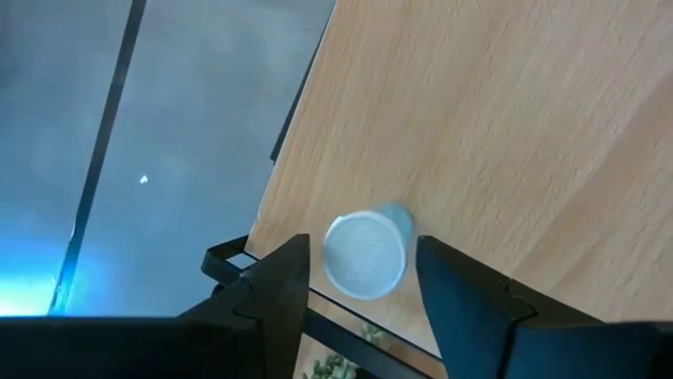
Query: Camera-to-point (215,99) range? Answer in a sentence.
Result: Seen from the camera, point (215,99) lies at a depth of 1.108 m.
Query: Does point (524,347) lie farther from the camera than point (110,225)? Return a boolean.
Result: false
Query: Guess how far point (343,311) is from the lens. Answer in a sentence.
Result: Point (343,311) has a depth from the camera of 0.172 m.
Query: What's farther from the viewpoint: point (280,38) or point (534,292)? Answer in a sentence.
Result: Of point (280,38) and point (534,292), the more remote from the camera is point (280,38).
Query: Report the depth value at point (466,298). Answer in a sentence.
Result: The estimated depth of point (466,298) from the camera is 0.075 m.
